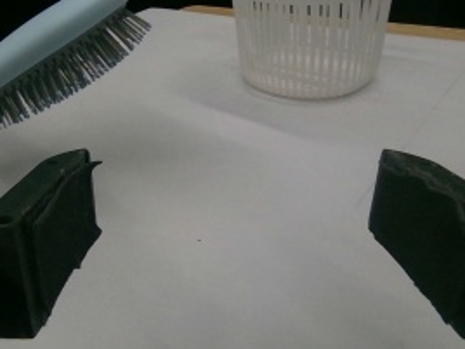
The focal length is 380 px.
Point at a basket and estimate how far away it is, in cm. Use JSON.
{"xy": [311, 4], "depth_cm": 27.0}
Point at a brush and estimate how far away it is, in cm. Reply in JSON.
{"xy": [72, 44], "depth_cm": 21.4}
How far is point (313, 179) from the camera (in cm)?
24.0
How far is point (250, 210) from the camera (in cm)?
22.6
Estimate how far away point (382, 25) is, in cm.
29.7
